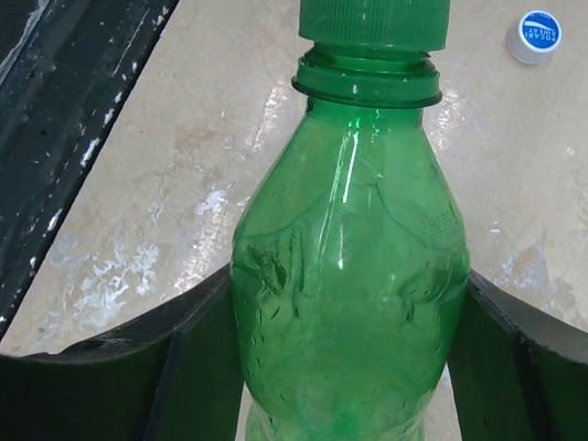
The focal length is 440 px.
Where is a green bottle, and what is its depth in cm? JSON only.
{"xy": [351, 254], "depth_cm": 9.2}
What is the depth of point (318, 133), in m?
0.093
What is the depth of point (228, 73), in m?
0.265
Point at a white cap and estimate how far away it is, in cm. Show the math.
Pixel: (535, 36)
Edges: (519, 21), (552, 54)
Size in the image = sqrt((552 - 519)^2 + (54 - 21)^2) = 47 px
True size ≈ 2.9 cm
Depth = focal length * true size / size in the image = 440 * 2.9 / 47 = 27.1 cm
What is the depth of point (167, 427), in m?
0.076
